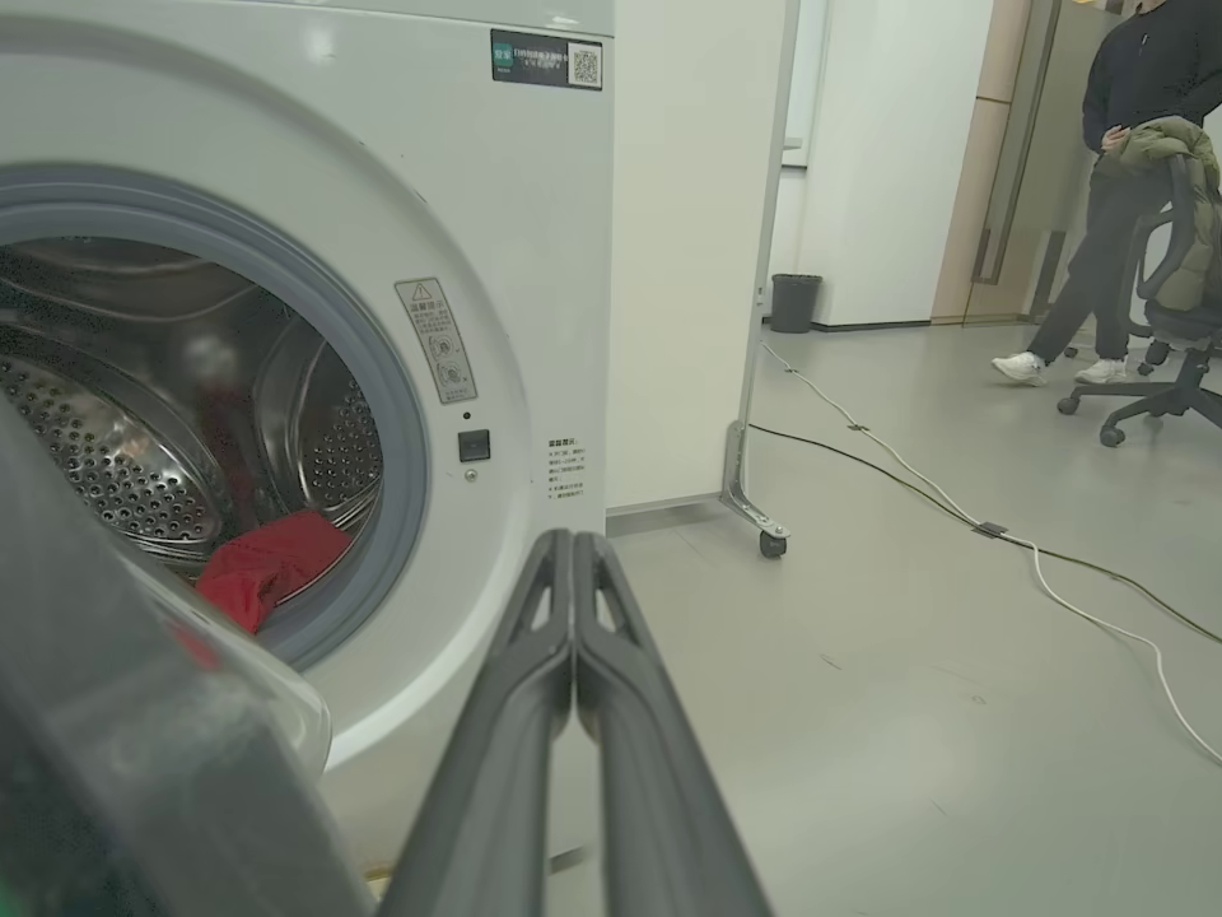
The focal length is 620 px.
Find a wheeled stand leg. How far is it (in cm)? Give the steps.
Position in the image: (772, 533)
Edge pixels: (725, 446), (771, 556)
Size in pixels = sqrt((771 - 725)^2 + (556 - 446)^2) = 119 px
True size ≈ 24.5 cm
Depth = focal length * true size / size in pixels = 620 * 24.5 / 119 = 127.6 cm
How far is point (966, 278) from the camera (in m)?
3.347
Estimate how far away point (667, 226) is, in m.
1.026
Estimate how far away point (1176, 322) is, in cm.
181.4
